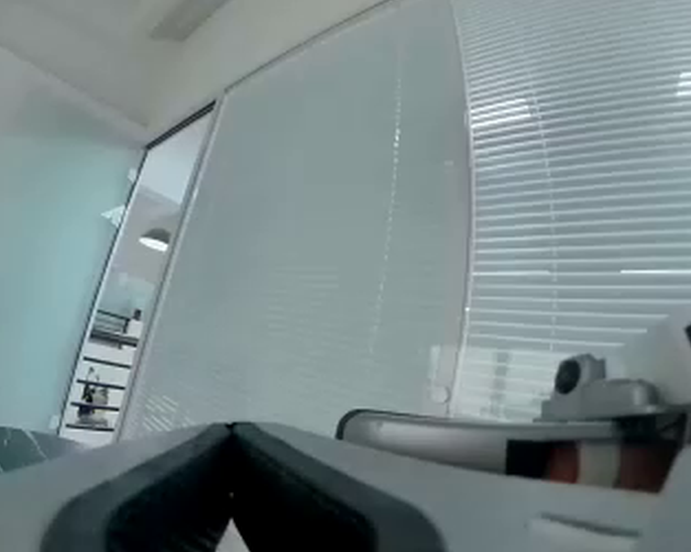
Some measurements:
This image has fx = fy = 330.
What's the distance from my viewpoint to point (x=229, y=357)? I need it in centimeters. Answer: 91.0 cm
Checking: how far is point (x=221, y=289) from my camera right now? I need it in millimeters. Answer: 1019 mm
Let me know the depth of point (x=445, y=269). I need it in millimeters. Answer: 701 mm
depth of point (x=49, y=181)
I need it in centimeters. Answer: 139.0 cm
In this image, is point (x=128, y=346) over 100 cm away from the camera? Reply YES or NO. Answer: YES
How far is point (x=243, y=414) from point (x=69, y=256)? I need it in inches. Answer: 63.7 in
